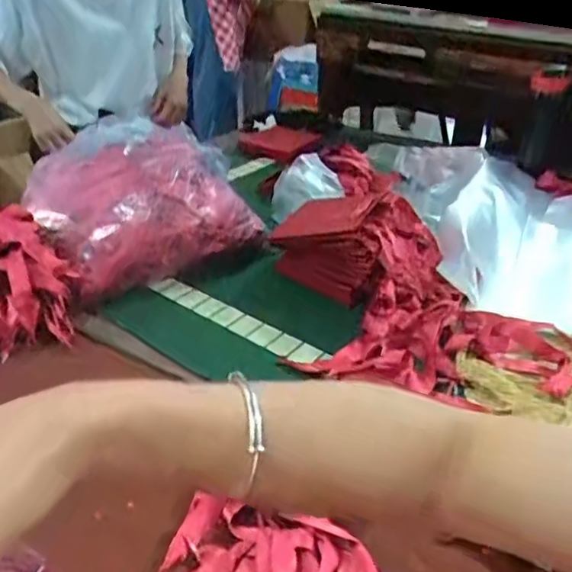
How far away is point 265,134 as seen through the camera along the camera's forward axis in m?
1.482

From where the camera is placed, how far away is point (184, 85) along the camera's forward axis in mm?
1490

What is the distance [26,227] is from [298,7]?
1615mm

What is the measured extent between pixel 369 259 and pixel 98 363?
36.2 centimetres

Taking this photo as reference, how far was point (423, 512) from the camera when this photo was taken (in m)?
0.284

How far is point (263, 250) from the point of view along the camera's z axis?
92.7 cm

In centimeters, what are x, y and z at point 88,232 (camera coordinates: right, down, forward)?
(-25.9, -6.9, 77.1)

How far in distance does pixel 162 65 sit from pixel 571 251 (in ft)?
3.438

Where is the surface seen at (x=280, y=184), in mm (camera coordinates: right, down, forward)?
(-10, -172, 1002)

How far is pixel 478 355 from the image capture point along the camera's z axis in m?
0.709

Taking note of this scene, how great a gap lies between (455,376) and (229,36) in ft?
6.232

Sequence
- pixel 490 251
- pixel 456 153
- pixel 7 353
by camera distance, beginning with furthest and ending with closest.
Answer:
pixel 456 153 > pixel 490 251 > pixel 7 353

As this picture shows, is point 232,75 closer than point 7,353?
No

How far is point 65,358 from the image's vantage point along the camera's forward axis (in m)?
0.698

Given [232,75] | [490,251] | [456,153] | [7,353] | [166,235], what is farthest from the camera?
[232,75]

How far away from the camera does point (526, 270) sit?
1.028m

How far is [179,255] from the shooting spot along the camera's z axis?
0.818m

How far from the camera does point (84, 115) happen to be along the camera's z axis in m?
1.428

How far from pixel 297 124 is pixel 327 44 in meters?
0.430

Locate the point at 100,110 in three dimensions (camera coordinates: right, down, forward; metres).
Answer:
(-0.475, -0.447, 1.507)

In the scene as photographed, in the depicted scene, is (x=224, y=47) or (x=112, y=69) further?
(x=224, y=47)

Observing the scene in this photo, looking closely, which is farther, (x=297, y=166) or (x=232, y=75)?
(x=232, y=75)

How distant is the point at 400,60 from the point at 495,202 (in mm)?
748
